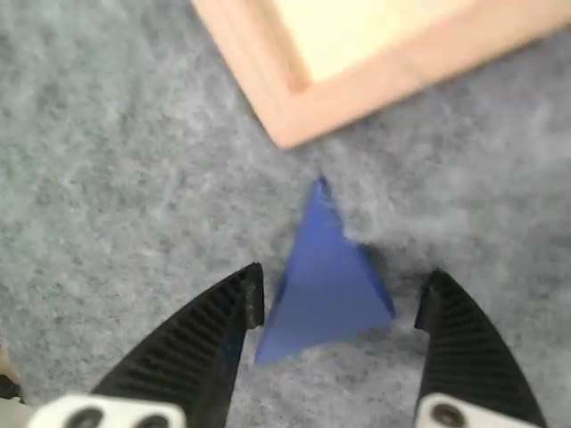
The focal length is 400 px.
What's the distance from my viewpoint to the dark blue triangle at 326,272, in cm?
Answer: 10.9 centimeters
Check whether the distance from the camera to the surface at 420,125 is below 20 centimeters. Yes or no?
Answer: Yes
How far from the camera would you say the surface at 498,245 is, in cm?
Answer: 10.5 centimeters
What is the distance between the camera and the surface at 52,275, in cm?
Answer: 13.9 centimeters
